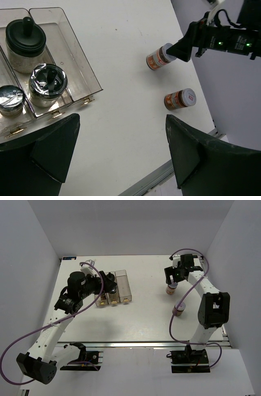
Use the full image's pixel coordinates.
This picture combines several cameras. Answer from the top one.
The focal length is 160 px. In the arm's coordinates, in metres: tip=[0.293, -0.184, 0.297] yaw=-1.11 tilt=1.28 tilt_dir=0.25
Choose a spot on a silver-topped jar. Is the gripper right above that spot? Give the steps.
Silver-topped jar: pixel (9, 100)
Going straight down, the gripper lands at: (56, 138)
Error right in the image ≈ -0.098 m
Error up in the image ≈ 0.046 m
Image right, in the arm's axes = (cos(yaw), sin(yaw)) = (cos(-1.11), sin(-1.11)) = (0.445, -0.896)
Image up, in the arm's axes = (-sin(yaw), cos(yaw)) = (0.896, 0.445)
Move = error right × image right + error up × image up = -0.098 × (0.445, -0.896) + 0.046 × (0.896, 0.445) = (-0.002, 0.108) m
Target = tip + move = (0.293, -0.184) + (-0.002, 0.108) = (0.291, -0.076) m
Length of the move = √((-0.002)² + 0.108²) = 0.108 m
Lined up (within 0.02 m)? 0.108 ≥ 0.02, so no
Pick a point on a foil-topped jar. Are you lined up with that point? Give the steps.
Foil-topped jar: pixel (48, 83)
Going straight down, the gripper lands at: (56, 138)
Error right in the image ≈ -0.049 m
Error up in the image ≈ 0.083 m
Image right, in the arm's axes = (cos(yaw), sin(yaw)) = (cos(-1.11), sin(-1.11)) = (0.445, -0.896)
Image up, in the arm's axes = (-sin(yaw), cos(yaw)) = (0.896, 0.445)
Move = error right × image right + error up × image up = -0.049 × (0.445, -0.896) + 0.083 × (0.896, 0.445) = (0.053, 0.081) m
Target = tip + move = (0.293, -0.184) + (0.053, 0.081) = (0.346, -0.103) m
Length of the move = √(0.053² + 0.081²) = 0.097 m
Lined up (within 0.02 m)? 0.097 ≥ 0.02, so no
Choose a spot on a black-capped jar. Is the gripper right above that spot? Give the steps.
Black-capped jar: pixel (25, 40)
Going straight down, the gripper lands at: (56, 138)
Error right in the image ≈ -0.097 m
Error up in the image ≈ 0.152 m
Image right, in the arm's axes = (cos(yaw), sin(yaw)) = (cos(-1.11), sin(-1.11)) = (0.445, -0.896)
Image up, in the arm's axes = (-sin(yaw), cos(yaw)) = (0.896, 0.445)
Move = error right × image right + error up × image up = -0.097 × (0.445, -0.896) + 0.152 × (0.896, 0.445) = (0.093, 0.155) m
Target = tip + move = (0.293, -0.184) + (0.093, 0.155) = (0.386, -0.029) m
Length of the move = √(0.093² + 0.155²) = 0.181 m
Lined up (within 0.02 m)? 0.181 ≥ 0.02, so no
